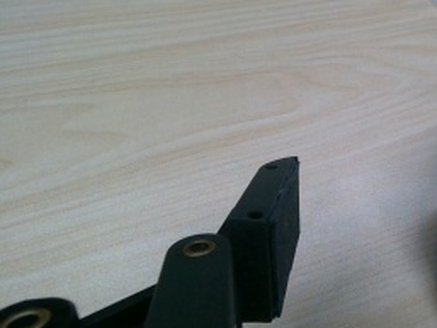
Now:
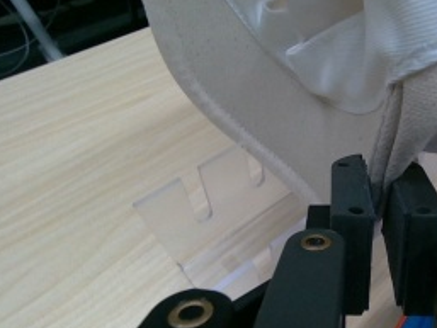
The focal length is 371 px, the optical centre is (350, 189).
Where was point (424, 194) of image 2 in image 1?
on the gripper
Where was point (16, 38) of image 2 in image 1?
out of view
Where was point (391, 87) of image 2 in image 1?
moved
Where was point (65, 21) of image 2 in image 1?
out of view
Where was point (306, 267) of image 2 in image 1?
on the gripper
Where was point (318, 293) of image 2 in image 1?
on the gripper
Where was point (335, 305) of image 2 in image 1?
on the gripper
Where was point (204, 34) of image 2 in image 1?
out of view
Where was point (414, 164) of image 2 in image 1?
on the gripper
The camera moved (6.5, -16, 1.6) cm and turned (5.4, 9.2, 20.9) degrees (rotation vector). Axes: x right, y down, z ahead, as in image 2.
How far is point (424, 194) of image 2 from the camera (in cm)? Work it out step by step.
Same point in image 1: it moves with the camera, so can't triangulate
Depth by eye ≈ 9.2 cm
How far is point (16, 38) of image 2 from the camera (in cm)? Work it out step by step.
Same point in image 1: out of view, so can't triangulate
Depth by eye ≈ 140.3 cm
